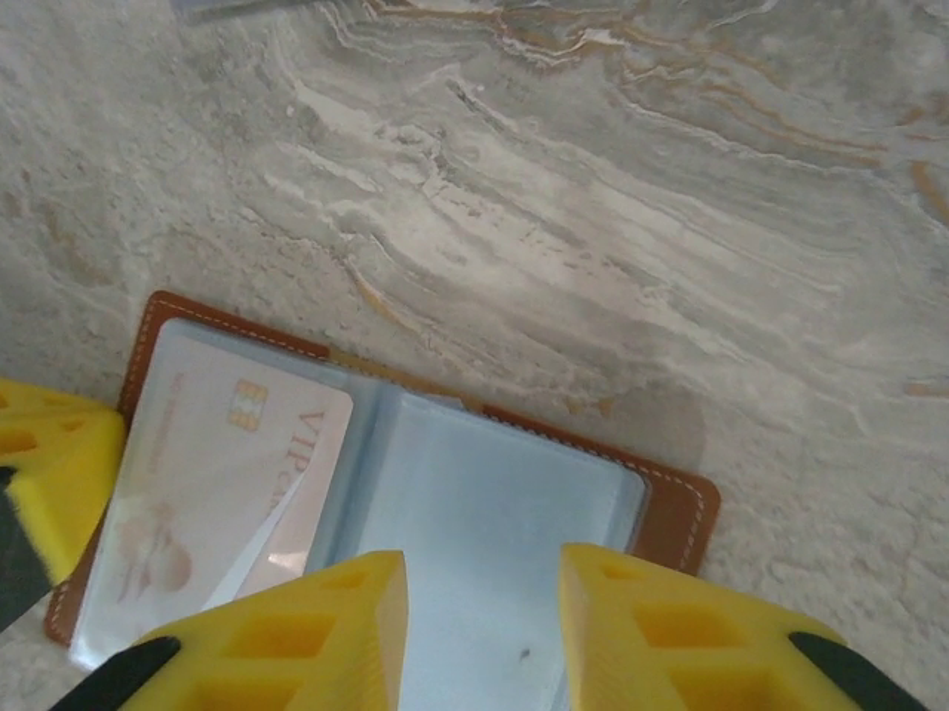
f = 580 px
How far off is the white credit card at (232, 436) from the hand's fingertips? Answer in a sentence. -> The straight-line distance between the gripper tips and the white credit card is 81 millimetres.
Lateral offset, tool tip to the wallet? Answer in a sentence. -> Compared with the fingertips, the wallet sits off to the side by 46 millimetres to the right.
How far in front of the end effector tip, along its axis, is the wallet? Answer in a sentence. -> Measured along the approach axis, the fingertips are short of the wallet by 37 millimetres.
